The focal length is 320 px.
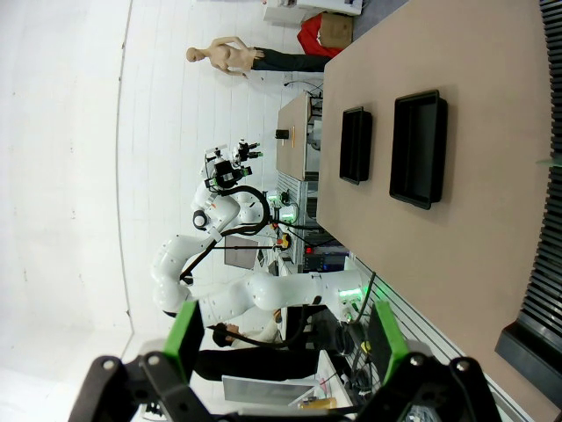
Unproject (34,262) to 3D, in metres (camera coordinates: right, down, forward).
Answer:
(-2.908, 0.510, 2.857)

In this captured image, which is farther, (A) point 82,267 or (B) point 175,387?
(A) point 82,267

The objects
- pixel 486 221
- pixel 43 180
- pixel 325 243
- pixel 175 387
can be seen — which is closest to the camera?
pixel 175 387

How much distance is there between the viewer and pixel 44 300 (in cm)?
294.4

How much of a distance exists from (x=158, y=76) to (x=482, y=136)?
3352 millimetres

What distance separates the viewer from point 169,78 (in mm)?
2988

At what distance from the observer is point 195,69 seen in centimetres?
304.5

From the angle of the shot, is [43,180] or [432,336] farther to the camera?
[43,180]

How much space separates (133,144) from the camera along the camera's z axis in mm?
3017

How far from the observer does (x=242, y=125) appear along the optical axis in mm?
3300

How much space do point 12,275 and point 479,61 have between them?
4410mm

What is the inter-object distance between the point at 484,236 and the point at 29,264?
162.62 inches

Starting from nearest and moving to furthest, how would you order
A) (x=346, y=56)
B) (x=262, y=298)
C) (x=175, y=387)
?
(x=175, y=387) → (x=346, y=56) → (x=262, y=298)

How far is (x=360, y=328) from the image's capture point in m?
1.035

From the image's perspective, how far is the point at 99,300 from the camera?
317.0 centimetres

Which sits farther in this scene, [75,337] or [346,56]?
[75,337]

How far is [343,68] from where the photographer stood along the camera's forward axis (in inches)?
34.80

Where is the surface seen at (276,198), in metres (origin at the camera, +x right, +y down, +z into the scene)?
(-0.051, -0.185, 2.798)

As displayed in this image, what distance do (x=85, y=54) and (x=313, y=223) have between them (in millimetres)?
3072

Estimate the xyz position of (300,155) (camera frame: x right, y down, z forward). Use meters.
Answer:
(0.130, -0.439, 2.131)

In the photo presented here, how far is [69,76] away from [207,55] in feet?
5.259

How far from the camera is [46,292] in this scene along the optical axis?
2945mm

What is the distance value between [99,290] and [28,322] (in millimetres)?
1058
